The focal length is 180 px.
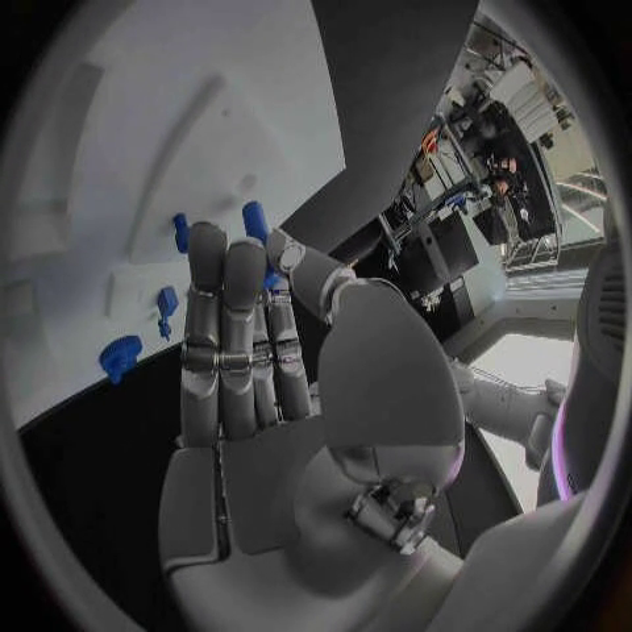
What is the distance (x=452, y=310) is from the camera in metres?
2.33

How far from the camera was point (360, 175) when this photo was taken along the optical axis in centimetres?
22.2

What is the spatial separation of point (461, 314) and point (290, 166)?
3338mm

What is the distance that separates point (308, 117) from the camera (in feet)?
0.31

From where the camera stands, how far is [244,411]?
0.08 meters

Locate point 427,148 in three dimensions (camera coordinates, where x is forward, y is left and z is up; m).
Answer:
(0.768, -0.722, 0.841)

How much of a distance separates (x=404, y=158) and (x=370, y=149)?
0.13 m

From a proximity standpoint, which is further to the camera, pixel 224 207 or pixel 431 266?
pixel 431 266

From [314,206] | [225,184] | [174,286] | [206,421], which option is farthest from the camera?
[314,206]

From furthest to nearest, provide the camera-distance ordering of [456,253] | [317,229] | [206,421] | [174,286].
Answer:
[456,253], [317,229], [174,286], [206,421]

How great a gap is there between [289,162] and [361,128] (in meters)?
0.08

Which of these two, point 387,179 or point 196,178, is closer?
point 196,178

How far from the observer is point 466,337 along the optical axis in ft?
7.00

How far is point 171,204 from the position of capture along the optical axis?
3.19 inches

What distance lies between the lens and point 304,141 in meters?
0.11

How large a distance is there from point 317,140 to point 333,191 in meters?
0.11

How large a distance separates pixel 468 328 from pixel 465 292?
47.1 cm

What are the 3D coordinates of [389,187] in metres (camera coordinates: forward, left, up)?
(0.332, -0.173, 0.230)

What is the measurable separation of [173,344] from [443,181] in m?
2.92

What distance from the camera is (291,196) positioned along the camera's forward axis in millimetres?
172

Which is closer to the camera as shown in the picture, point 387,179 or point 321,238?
point 387,179

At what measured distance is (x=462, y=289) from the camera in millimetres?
2265

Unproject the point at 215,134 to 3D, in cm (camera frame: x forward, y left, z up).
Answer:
(6.7, 5.1, 7.8)
